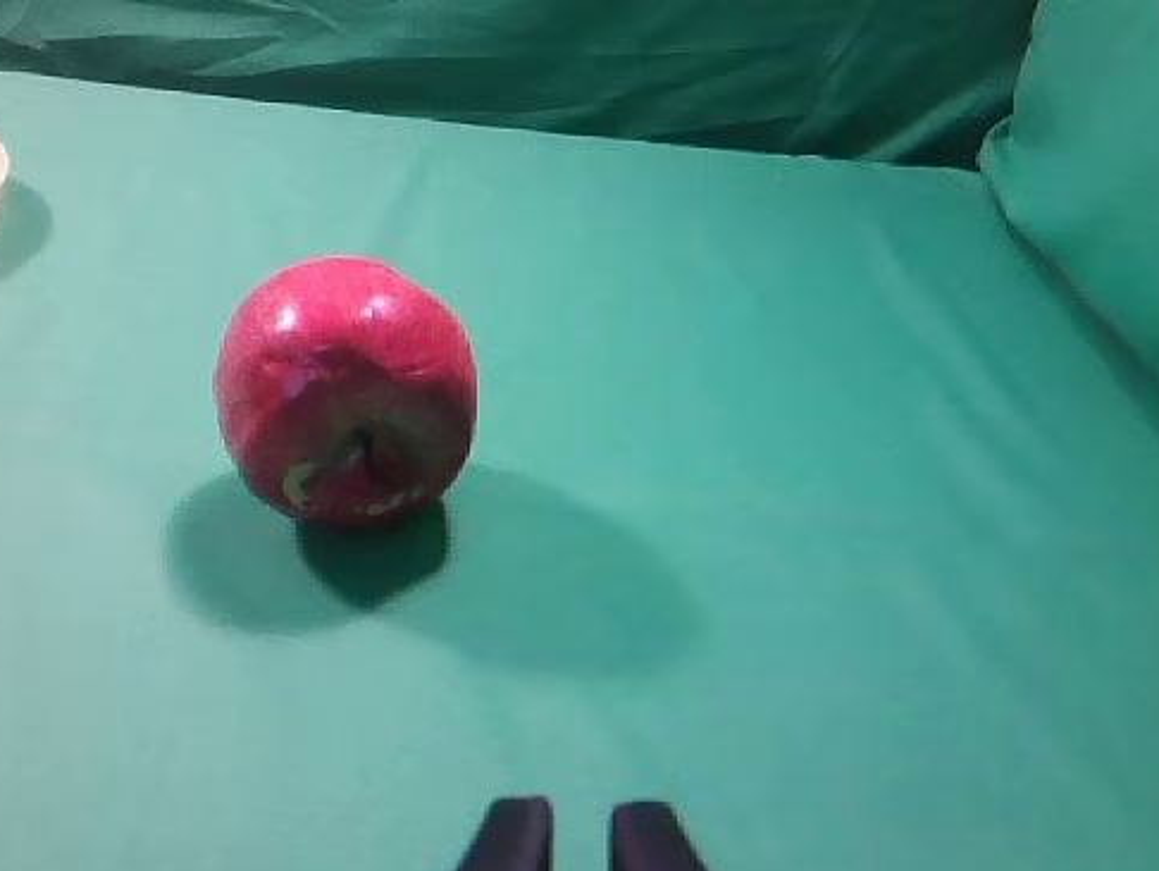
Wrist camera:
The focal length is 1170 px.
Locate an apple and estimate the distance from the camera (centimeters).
(344, 390), 32 centimeters
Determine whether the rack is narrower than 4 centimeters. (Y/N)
no rack in view
